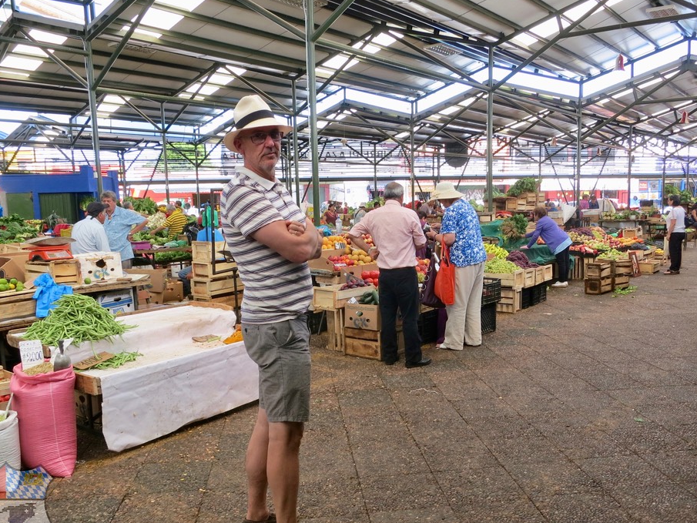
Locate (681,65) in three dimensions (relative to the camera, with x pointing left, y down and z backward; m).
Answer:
(-9.84, -5.77, -16.05)

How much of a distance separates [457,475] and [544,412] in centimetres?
131

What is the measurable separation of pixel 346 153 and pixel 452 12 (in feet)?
66.8

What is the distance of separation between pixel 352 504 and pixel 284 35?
11204 mm

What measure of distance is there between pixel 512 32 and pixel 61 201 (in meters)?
14.1

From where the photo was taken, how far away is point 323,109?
60.8 feet

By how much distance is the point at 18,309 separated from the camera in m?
4.84

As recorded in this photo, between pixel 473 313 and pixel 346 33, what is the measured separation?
8.43 metres

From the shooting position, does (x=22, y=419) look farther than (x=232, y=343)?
No

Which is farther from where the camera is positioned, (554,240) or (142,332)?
(554,240)

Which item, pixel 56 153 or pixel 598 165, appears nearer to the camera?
pixel 56 153

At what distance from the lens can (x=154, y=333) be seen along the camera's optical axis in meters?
4.46

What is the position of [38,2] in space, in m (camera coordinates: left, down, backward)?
(5.54, -4.61, -9.98)

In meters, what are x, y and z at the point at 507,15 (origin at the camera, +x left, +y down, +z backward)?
(-3.35, -5.19, -11.56)

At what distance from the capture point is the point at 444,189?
615 cm

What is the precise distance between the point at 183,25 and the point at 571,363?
9.82 m

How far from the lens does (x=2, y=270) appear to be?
546 cm

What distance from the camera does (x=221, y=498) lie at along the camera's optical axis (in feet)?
10.1

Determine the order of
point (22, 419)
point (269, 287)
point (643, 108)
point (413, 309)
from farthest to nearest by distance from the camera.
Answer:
1. point (643, 108)
2. point (413, 309)
3. point (22, 419)
4. point (269, 287)

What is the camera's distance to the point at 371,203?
710 inches

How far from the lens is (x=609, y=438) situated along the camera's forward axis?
368 centimetres

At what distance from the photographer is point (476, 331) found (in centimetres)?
629

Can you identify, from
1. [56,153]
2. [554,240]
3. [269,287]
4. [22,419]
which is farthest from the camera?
[56,153]
